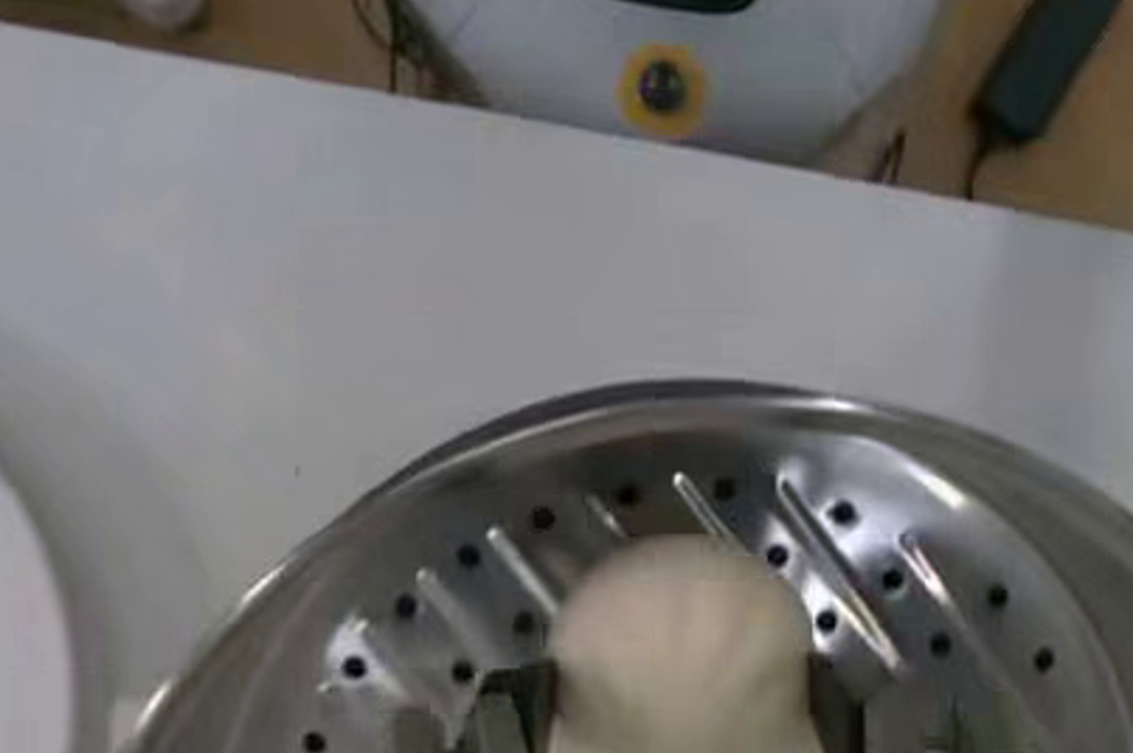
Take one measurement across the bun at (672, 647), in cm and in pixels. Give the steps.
Actual span ≈ 6.4 cm
Opposite edges: (552, 651), (808, 644)
Apparent span = √((808 − 552)² + (651 − 644)²) = 256 px
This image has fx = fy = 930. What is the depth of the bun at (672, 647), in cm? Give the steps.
Depth = focal length × actual span / apparent span = 930 × 6.4 / 256 = 23.2 cm
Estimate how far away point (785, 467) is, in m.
0.268
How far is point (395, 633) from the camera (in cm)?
26.0
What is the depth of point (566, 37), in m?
0.861
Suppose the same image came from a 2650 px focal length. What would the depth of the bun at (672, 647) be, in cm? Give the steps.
Depth = focal length × actual span / apparent span = 2650 × 6.4 / 256 = 66.2 cm
